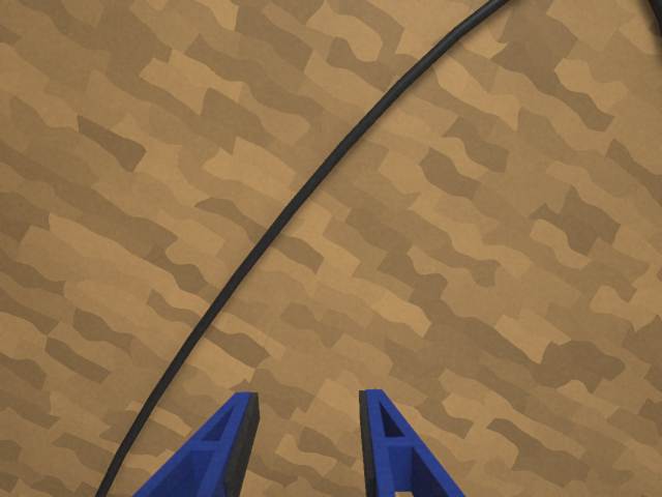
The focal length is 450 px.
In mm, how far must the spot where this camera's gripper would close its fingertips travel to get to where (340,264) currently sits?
78

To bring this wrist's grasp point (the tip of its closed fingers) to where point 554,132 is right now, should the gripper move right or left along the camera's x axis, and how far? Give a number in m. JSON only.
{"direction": "right", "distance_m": 0.102}

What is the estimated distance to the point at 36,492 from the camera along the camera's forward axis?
23.0 cm

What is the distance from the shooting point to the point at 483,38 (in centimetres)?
18.5

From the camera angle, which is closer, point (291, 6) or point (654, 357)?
point (291, 6)

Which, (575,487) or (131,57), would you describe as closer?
(131,57)

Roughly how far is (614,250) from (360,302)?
0.387 ft

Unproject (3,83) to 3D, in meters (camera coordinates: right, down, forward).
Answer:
(-0.135, -0.068, 0.187)

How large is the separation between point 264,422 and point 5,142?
171 millimetres

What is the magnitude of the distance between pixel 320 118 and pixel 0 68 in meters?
0.132

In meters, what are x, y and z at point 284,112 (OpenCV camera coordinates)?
(-0.019, -0.057, 0.191)

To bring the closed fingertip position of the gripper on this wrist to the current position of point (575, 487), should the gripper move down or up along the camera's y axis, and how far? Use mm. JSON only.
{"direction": "down", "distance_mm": 75}

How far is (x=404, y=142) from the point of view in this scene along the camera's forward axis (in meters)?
0.194

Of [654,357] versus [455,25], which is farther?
[654,357]

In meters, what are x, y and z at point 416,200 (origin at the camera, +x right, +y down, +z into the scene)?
(0.038, -0.021, 0.199)

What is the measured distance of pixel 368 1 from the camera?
18.1cm

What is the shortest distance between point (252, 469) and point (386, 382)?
8.2cm

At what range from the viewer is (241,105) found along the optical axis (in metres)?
0.190

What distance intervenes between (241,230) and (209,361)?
0.066m

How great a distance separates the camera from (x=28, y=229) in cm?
20.0

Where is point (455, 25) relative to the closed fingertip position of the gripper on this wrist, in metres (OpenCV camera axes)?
(0.057, -0.138, 0.044)

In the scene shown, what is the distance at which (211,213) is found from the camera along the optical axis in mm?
200

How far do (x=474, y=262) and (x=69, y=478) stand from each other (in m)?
0.227

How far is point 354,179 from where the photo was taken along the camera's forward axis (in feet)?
0.647

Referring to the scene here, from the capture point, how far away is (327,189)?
19.8cm
